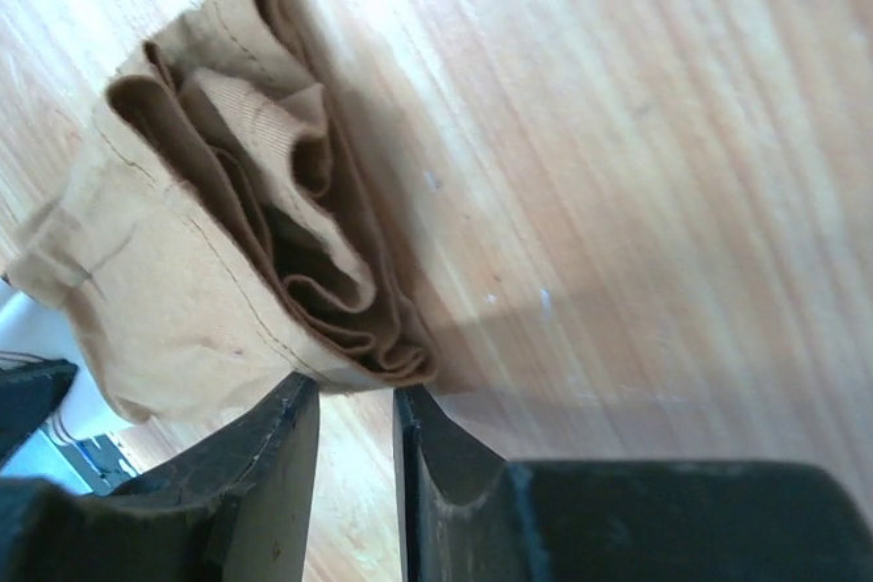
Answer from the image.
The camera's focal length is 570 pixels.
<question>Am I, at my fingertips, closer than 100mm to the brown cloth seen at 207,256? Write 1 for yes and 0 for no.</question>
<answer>1</answer>
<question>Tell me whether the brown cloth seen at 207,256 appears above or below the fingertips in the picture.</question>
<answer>above</answer>
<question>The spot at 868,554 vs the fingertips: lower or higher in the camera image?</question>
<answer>lower</answer>
